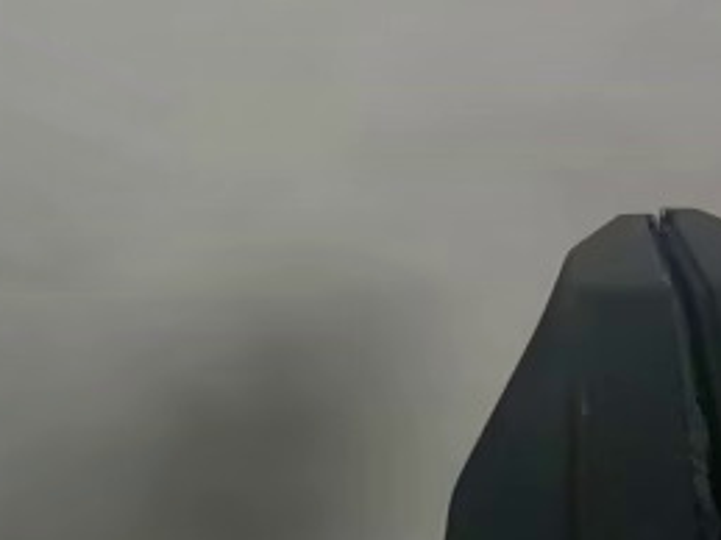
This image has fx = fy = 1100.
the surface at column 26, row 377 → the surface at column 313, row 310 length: 3.4 centimetres
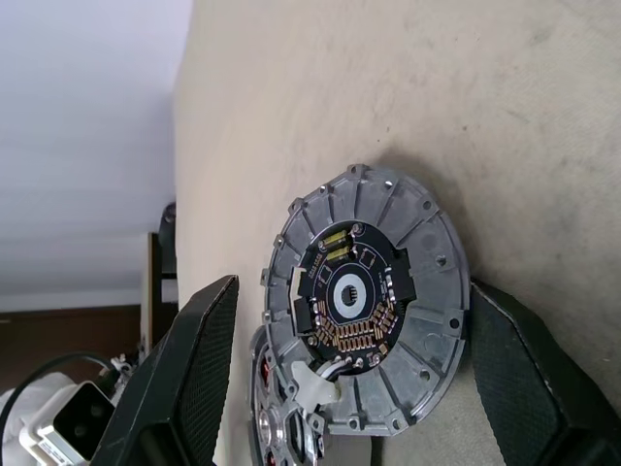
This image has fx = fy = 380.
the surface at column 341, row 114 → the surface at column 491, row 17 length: 7.8 centimetres
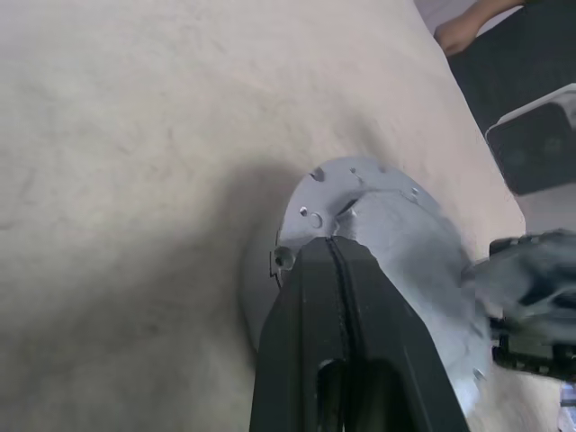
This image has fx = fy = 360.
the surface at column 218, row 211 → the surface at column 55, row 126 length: 5.8 centimetres
